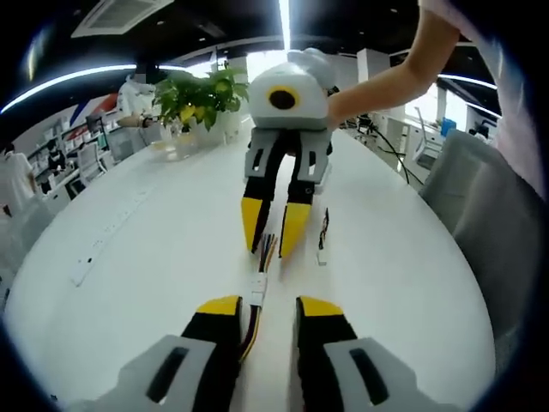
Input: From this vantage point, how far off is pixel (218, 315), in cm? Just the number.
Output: 8.4
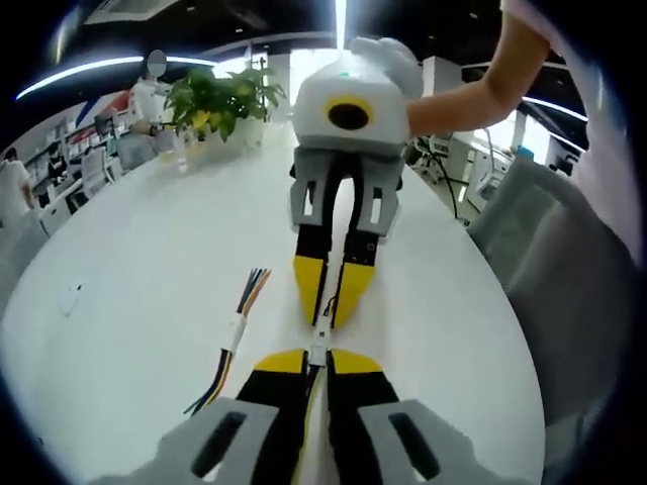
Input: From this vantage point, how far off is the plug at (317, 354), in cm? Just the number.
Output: 12.0
